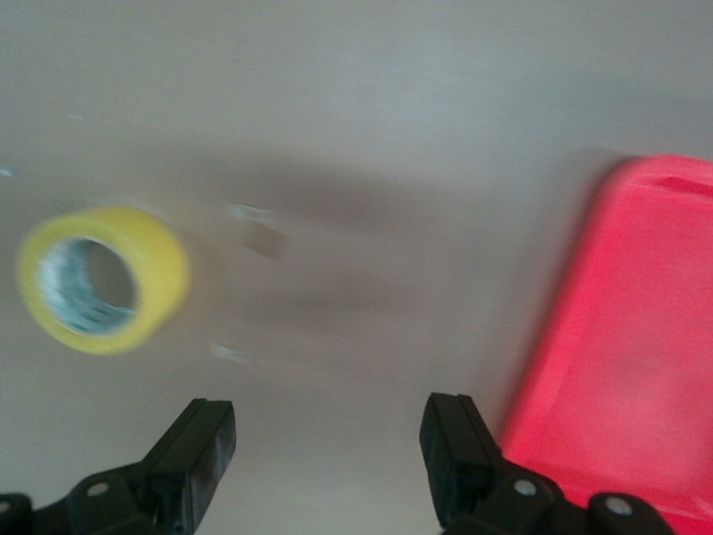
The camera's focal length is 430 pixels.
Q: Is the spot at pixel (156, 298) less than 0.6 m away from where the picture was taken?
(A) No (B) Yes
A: B
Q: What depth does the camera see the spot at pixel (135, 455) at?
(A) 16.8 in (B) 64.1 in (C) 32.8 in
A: A
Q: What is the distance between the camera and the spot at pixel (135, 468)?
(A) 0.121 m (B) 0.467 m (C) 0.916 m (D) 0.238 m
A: A
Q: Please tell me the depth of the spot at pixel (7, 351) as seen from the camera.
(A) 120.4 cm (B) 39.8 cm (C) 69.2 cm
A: B
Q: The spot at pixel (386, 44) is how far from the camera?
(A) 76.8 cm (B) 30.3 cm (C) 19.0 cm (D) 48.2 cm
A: B
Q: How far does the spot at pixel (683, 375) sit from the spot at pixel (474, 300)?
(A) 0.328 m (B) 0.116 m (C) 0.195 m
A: C
